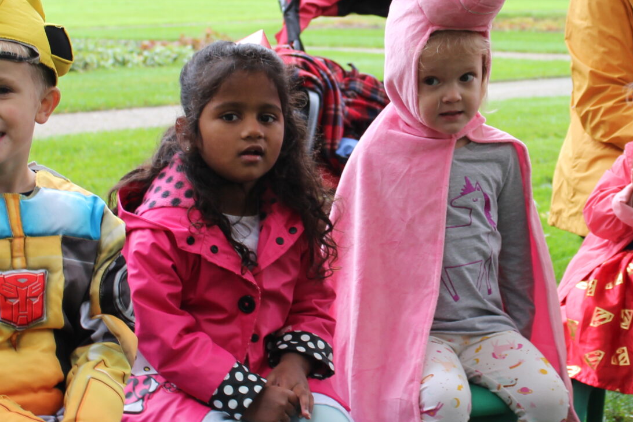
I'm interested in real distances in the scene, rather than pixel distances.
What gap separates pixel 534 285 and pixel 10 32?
1.47 metres

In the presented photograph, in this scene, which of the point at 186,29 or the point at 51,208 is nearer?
the point at 51,208

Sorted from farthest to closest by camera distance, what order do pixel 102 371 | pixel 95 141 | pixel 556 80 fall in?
pixel 556 80
pixel 95 141
pixel 102 371

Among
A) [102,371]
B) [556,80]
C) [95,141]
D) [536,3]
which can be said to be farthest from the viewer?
[536,3]

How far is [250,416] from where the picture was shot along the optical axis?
8.57 feet

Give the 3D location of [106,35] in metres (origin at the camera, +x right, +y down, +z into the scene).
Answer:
(-3.66, -3.07, 21.29)

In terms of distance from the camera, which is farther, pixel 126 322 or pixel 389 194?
pixel 389 194

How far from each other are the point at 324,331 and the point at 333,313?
0.14 m

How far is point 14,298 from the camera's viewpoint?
2361 millimetres

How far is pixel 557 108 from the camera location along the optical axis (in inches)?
430

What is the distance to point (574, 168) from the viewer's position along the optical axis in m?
3.56

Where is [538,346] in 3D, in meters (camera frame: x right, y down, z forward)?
(0.57, 0.35, 3.10)

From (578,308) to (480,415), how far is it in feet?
1.84

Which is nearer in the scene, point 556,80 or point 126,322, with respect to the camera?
point 126,322

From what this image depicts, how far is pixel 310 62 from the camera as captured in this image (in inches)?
134

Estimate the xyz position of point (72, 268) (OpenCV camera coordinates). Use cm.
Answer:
(-47, 11, 240)

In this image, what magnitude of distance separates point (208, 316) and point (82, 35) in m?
19.6

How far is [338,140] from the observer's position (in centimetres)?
347

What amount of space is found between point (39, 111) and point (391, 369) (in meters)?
1.03

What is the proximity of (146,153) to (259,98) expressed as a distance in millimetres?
6048

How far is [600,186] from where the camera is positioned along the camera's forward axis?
3309 mm

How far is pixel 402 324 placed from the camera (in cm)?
294

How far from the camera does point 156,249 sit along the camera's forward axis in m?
2.66
